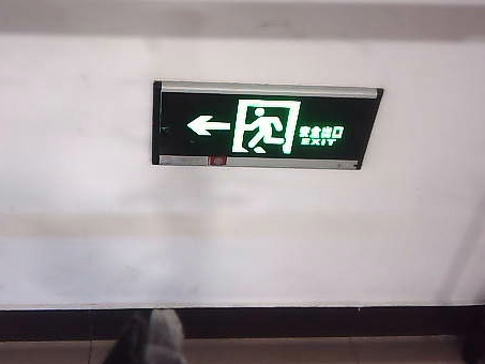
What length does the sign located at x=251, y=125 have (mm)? ~364 mm
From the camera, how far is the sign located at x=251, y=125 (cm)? ~80.4 cm
